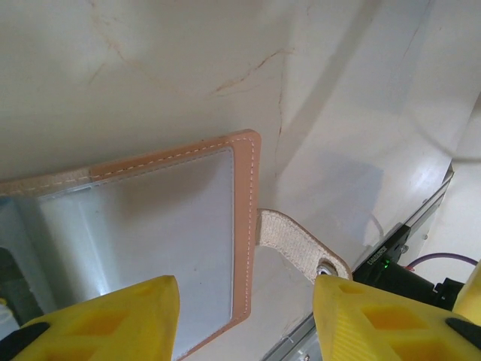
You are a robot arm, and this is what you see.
Give me the in-plane correction for aiming the gripper at the card holder at (150, 219). [centimeters] Reply in plain English.

3.1 cm to the left and 1.9 cm up in the gripper's own frame.

tcp to the card holder at (150, 219) along the approach axis, how far
[centimeters] Tell me briefly.

1.1 cm or so.

